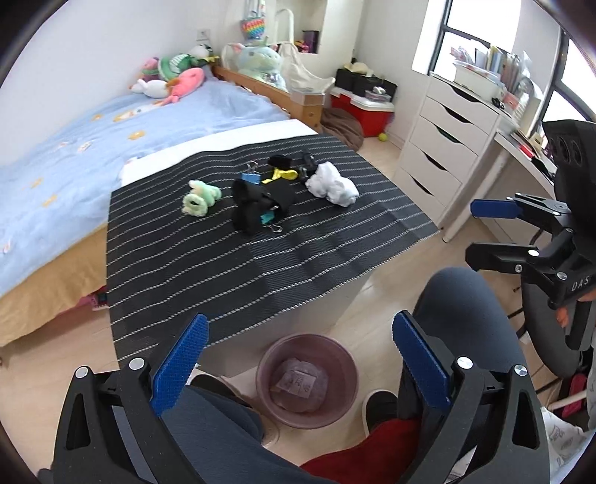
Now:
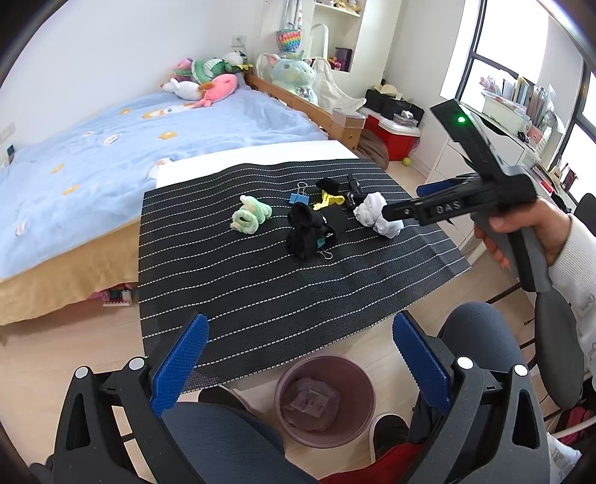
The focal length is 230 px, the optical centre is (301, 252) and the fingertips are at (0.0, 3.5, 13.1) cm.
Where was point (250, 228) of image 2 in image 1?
[200, 211]
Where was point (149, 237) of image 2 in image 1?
[115, 232]
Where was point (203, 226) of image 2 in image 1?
[162, 215]
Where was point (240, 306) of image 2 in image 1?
[191, 284]
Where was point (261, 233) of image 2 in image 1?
[212, 214]
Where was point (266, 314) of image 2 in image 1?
[215, 290]
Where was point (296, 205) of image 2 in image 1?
[236, 182]
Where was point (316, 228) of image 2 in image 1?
[258, 202]
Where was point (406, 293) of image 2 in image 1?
[362, 260]
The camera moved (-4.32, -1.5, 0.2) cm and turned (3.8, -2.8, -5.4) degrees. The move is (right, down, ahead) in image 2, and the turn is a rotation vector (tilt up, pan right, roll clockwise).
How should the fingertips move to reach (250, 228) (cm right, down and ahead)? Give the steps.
Match in image 1: (200, 211)
Lens distortion: too large to triangulate
Estimated depth ~ 24.9 cm
Right of the camera = (x - centre x) * depth / focal length = (250 - 301) * 24.9 / 230 = -5.5 cm
Down from the camera = (y - centre y) * depth / focal length = (228 - 252) * 24.9 / 230 = -2.6 cm
From the fingertips = (right, down, depth) - fingertips = (-5.5, -2.6, 24.9) - (0.0, 3.5, 13.1) = (-5.5, -6.1, 11.8) cm
Between the fingers? no
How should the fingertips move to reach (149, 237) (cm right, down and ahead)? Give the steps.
Match in image 1: (115, 232)
Lens distortion: too large to triangulate
Estimated depth ~ 24.5 cm
Right of the camera ~ -19.3 cm
Down from the camera ~ -1.8 cm
From the fingertips = (right, down, depth) - fingertips = (-19.3, -1.8, 24.5) - (0.0, 3.5, 13.1) = (-19.3, -5.3, 11.4) cm
Between the fingers? no
